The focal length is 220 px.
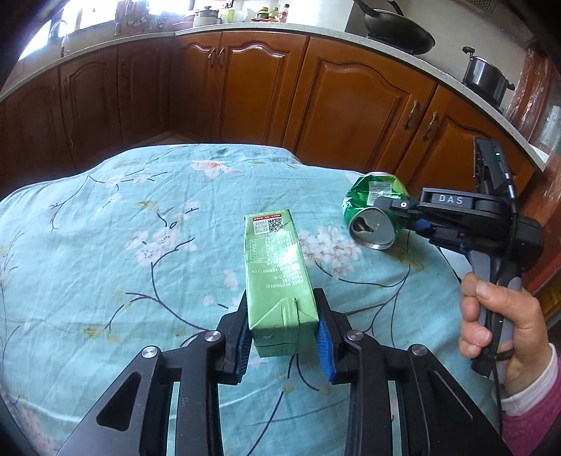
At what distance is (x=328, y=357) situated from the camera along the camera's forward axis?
73mm

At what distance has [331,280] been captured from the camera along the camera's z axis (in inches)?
8.07

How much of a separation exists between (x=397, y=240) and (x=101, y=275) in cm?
34.0

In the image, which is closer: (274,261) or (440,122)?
(274,261)

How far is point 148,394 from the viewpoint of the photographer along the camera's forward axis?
45mm

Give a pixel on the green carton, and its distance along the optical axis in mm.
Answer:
(276,266), 119 mm

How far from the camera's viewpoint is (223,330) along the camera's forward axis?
0.278 feet

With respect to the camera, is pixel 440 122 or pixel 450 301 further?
pixel 440 122

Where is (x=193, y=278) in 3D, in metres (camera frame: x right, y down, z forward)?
(-0.076, 0.034, 0.178)

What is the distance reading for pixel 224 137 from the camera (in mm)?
1106

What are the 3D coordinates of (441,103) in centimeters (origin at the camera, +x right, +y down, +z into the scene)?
(51.0, -43.4, 46.0)

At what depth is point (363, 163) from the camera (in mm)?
773

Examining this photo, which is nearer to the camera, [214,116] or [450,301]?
[450,301]

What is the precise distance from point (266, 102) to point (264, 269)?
95.8cm

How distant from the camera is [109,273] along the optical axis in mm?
158

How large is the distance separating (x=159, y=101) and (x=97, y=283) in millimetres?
1499

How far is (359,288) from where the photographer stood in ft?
0.667

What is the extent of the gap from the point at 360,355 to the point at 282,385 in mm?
97
